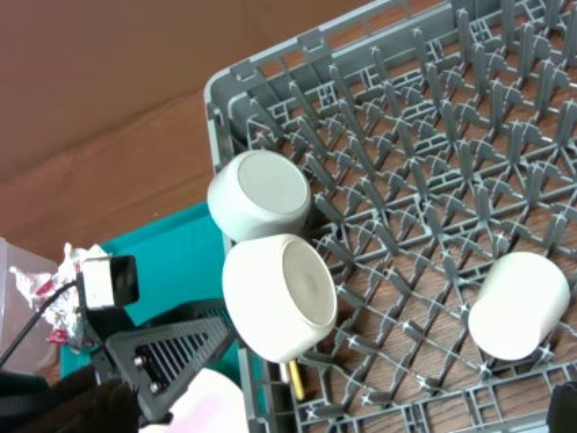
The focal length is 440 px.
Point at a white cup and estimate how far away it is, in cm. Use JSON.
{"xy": [523, 300], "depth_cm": 34.6}
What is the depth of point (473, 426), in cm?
42.3
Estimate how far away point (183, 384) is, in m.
0.31
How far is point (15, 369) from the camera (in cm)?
58.1
